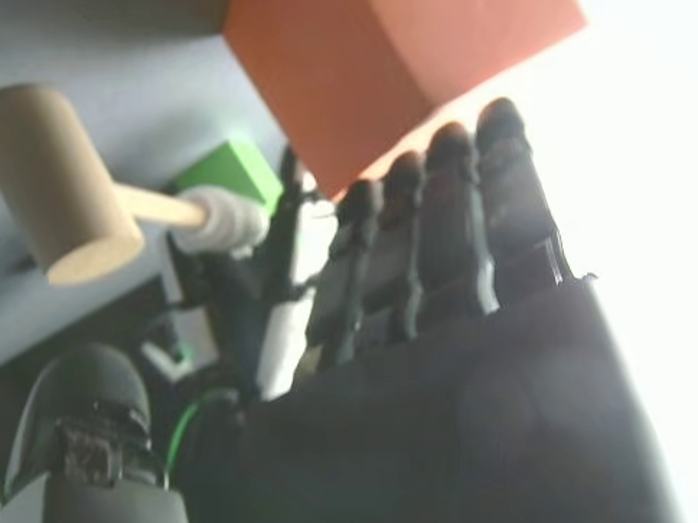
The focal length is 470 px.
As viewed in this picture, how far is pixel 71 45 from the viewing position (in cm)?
19.2

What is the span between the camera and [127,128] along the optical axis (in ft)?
0.93

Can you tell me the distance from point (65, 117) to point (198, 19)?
7.8 cm

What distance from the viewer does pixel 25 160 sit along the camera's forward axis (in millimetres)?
186

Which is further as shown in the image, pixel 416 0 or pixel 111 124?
pixel 111 124

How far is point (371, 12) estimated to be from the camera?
0.17 meters

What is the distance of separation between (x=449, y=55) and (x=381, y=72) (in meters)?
0.03

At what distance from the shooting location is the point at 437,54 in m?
0.17

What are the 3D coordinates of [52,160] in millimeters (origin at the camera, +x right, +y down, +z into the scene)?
(-115, -39, 188)

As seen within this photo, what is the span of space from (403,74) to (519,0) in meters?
0.06

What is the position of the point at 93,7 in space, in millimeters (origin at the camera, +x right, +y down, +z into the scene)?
(-96, -95, 182)

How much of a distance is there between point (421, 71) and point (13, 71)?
0.510ft

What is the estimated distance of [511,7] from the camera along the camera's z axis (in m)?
0.18

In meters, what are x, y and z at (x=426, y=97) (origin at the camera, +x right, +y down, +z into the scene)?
(0.027, -0.058, 0.169)

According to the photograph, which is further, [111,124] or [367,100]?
[111,124]

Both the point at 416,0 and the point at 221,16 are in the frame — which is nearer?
the point at 416,0

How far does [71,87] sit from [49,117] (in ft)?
0.10

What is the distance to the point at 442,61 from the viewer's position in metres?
0.17

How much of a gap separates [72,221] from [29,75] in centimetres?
6.4

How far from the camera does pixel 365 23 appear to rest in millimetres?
171

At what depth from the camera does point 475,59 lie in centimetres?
17.3
